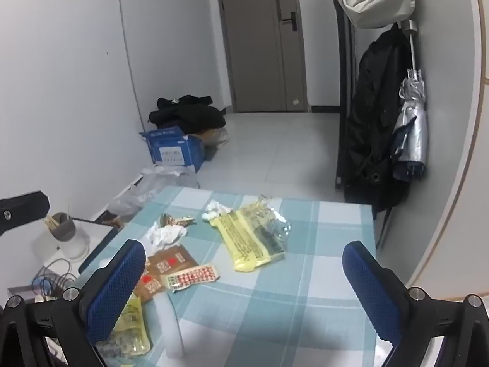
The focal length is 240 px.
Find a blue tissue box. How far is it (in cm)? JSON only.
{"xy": [171, 148], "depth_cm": 137.2}
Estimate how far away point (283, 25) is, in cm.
200.7
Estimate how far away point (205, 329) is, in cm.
23.4
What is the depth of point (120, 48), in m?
1.07
